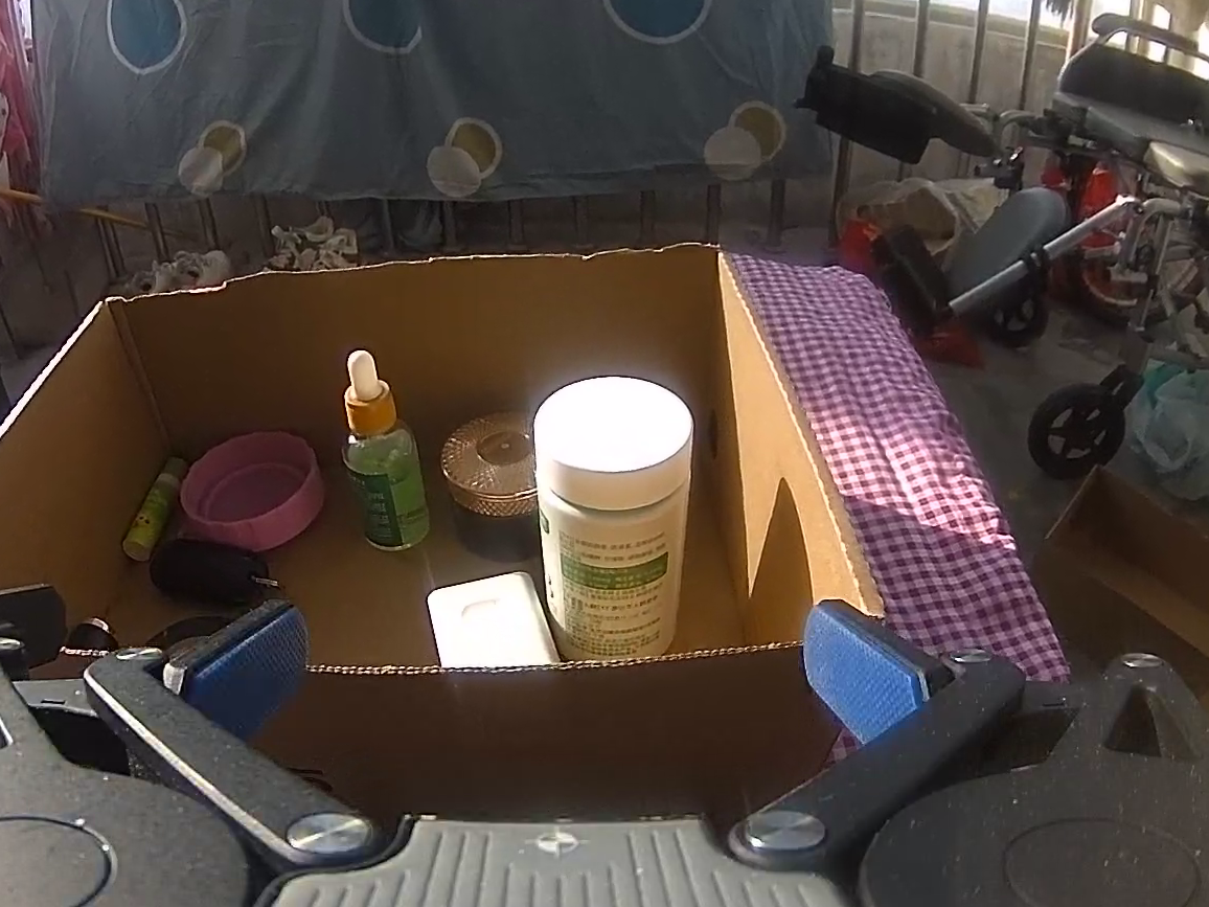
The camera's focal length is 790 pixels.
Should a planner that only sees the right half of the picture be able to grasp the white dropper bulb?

No.

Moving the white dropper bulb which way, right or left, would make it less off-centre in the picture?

Right.

